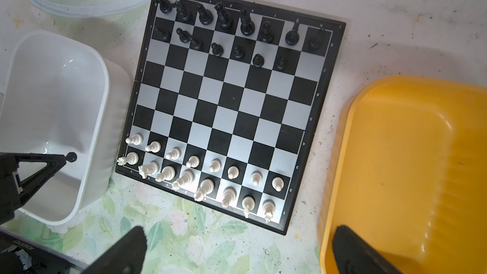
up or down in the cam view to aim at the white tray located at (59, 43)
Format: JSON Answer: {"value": "up"}
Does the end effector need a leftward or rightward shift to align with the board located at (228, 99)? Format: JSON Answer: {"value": "left"}
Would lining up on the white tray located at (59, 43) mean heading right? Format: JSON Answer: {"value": false}
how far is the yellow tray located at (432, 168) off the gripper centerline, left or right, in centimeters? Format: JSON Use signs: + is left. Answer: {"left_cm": -26}
